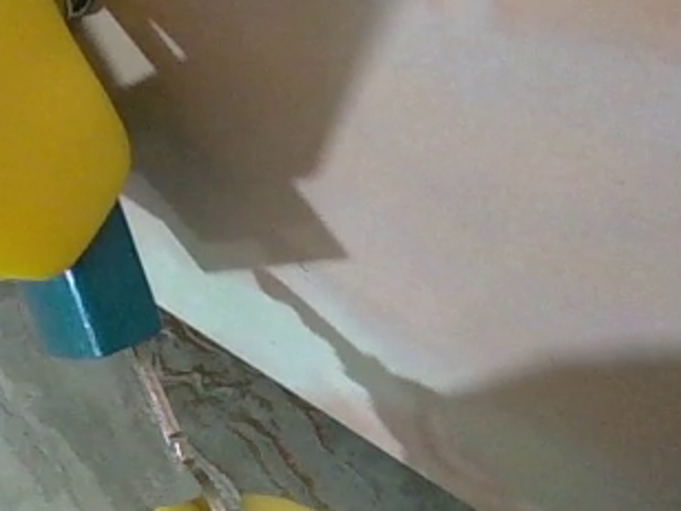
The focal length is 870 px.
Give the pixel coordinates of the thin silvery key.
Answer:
(175, 439)

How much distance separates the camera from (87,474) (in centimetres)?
15.0

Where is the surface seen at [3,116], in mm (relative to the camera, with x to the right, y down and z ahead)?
(-28, -12, 68)

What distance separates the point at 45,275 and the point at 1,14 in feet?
0.08

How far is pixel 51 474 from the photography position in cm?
15.0

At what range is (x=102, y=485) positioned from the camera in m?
0.15

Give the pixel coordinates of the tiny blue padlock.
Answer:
(91,301)

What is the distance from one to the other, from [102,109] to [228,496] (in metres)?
0.09

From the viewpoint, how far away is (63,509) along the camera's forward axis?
0.481ft

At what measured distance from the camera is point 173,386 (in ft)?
0.52

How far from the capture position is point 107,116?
8.0 centimetres

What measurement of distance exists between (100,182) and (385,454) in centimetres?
8.3

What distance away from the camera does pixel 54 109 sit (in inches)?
2.88

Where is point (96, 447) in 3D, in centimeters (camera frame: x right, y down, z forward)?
(-4.4, 3.5, 15.2)

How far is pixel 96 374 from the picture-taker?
16.0 centimetres
